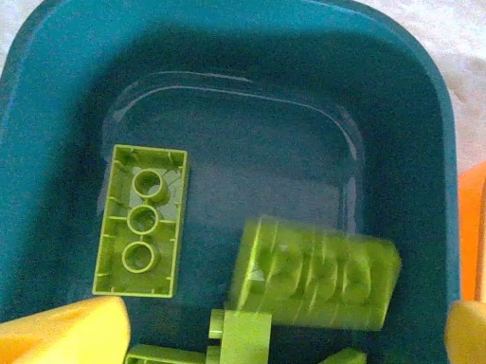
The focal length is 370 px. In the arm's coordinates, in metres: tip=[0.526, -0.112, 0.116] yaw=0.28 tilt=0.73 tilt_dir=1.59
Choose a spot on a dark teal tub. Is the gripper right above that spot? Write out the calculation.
Dark teal tub: pixel (394, 55)
Spot straight below the gripper: (254, 302)
Gap right in the image ≈ 0.054 m
Gap up in the image ≈ 0.101 m
Image right, in the arm's axes = (cos(yaw), sin(yaw)) = (cos(0.28), sin(0.28)) = (0.961, 0.276)
Image up, in the arm's axes = (-sin(yaw), cos(yaw)) = (-0.276, 0.961)
Move = gap right · image right + gap up · image up = 0.054 · (0.961, 0.276) + 0.101 · (-0.276, 0.961) = (0.024, 0.112) m
Goal = tip + move = (0.526, -0.112) + (0.024, 0.112) = (0.550, 0.000) m
Distance to move = √(0.024² + 0.112²) = 0.115 m
Lined up (within 0.02 m)? 0.115 ≥ 0.02, so no
